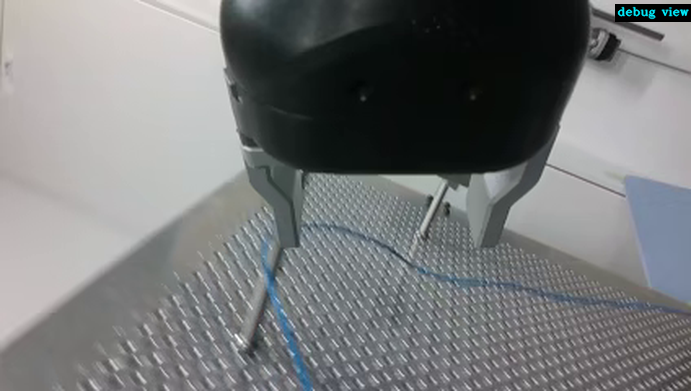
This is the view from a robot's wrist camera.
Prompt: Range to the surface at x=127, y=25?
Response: 4.2 ft

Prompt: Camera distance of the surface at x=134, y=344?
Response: 1.1 ft

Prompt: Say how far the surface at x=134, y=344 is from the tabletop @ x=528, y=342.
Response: 1.3 ft

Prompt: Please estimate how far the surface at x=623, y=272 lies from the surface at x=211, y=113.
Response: 3.8 ft

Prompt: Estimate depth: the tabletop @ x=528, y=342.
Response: 1.7 ft

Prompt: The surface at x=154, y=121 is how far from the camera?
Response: 4.6 ft

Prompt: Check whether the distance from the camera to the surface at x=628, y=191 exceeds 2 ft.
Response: yes

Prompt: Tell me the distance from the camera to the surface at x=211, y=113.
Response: 4.4 ft

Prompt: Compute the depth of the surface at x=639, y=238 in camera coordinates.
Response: 3.3 ft

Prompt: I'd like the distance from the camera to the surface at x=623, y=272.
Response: 4.1 ft

